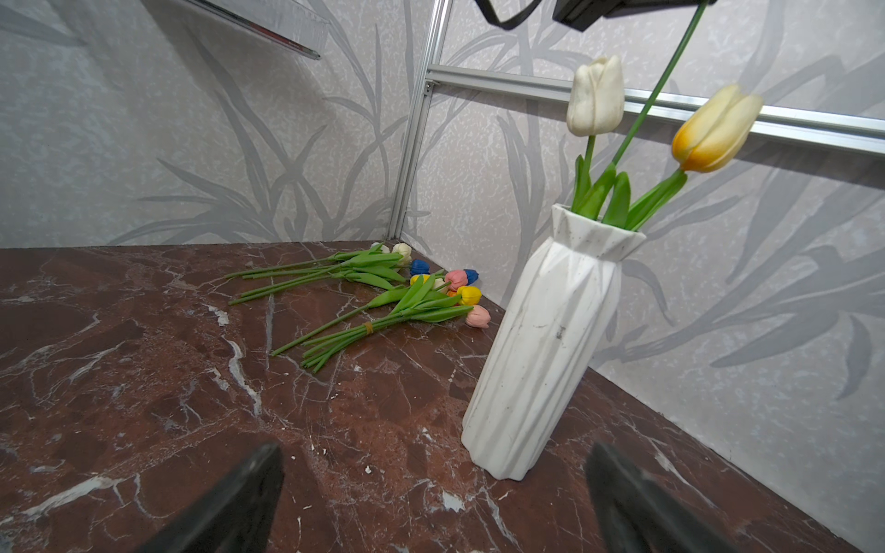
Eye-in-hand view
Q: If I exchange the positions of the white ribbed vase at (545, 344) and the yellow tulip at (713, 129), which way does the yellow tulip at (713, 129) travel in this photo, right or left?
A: Left
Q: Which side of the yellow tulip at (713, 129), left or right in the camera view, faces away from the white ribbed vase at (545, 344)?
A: Right
